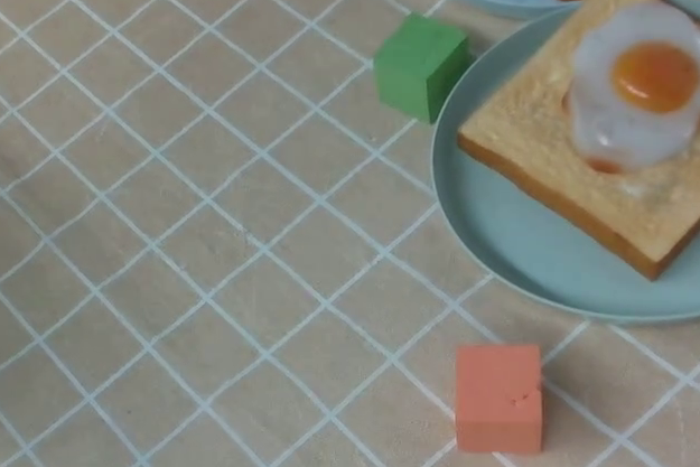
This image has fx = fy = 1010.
[request] What is the depth value of the green cube in mm? A rough figure will do. Return JSON.
[reply] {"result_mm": 516}
[request] open gripper how much for the green cube in mm? A rough figure will do. Return JSON.
[reply] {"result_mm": 41}
[request] Tell me how far into the scene the toast @ (640, 209) sits, measured from the camera. Report lengths in mm. A rough figure will do. Return JSON.
[reply] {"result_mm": 460}
